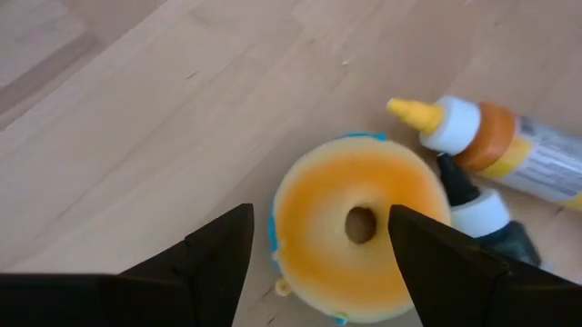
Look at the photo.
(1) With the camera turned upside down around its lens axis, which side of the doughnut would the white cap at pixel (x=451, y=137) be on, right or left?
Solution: Left.
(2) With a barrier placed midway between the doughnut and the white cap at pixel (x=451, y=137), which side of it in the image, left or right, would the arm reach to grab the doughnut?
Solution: Left.
